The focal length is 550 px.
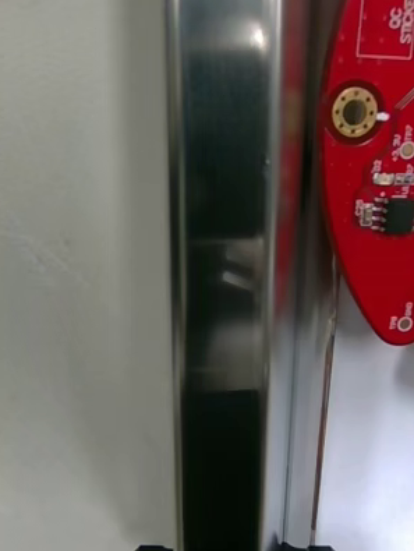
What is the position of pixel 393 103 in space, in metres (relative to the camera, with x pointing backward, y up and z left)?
(-0.069, 0.022, -0.024)

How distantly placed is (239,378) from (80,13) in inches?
2.26

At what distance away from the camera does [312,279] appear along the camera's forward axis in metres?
0.09

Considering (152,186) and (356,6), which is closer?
(356,6)

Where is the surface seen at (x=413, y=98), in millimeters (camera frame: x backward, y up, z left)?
(-69, 23, -26)

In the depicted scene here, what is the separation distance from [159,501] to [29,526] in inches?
1.06

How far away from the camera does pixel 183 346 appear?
62 mm

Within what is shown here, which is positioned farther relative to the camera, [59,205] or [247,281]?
[59,205]

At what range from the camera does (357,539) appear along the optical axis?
0.344ft

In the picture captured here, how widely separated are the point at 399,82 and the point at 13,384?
0.261ft

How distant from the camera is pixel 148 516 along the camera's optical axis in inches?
4.24

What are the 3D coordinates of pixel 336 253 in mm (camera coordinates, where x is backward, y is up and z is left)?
(-76, 3, -18)

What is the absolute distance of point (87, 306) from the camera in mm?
95

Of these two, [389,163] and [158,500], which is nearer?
[389,163]

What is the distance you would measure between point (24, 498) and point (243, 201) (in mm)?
82

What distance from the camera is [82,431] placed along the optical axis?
0.335 feet

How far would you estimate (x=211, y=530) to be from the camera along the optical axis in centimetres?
6.9

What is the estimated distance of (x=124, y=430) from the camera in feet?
0.33

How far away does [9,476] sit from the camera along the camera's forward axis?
0.11 meters

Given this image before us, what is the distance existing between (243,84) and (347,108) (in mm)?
21

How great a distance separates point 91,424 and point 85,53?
6.3cm
